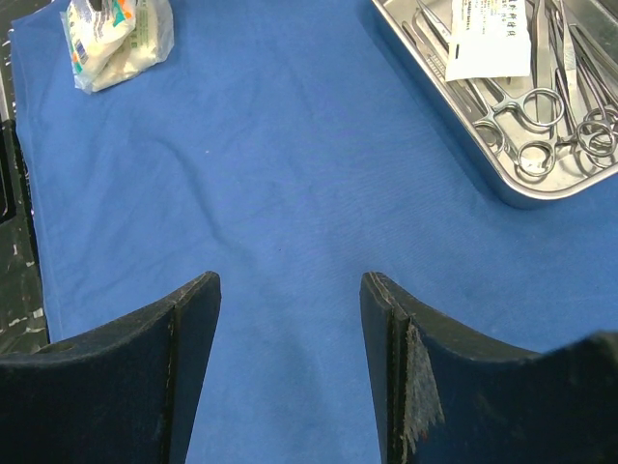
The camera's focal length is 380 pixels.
1. Determine the left-right offset of the tray @ (502, 188) from the fingertips.
Right: 5.3 inches
2. Is the tray @ (502, 188) beyond where the jaws end up after a 3 inches advance along their pointing direction? Answer yes or no.
Yes
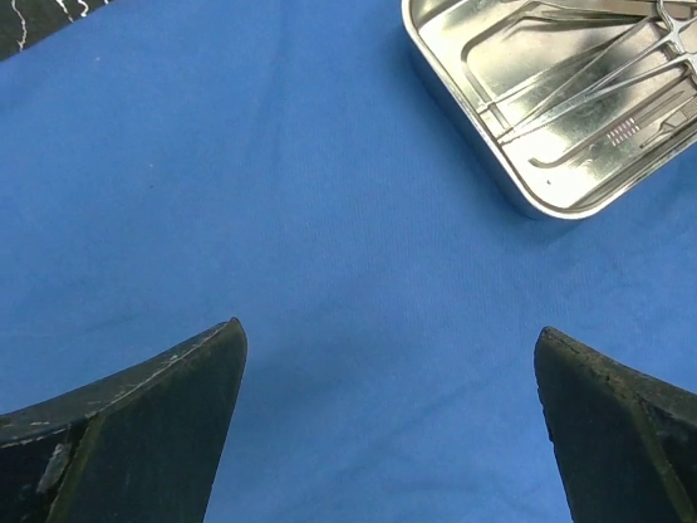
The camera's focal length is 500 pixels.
3. Determine the left-right offset of the tray @ (603, 83) from the fingertips.
Right: 5.1 inches
4. Is the tray @ (603, 83) beyond where the jaws end up after a 16 inches advance along their pointing direction? Answer yes or no.
No
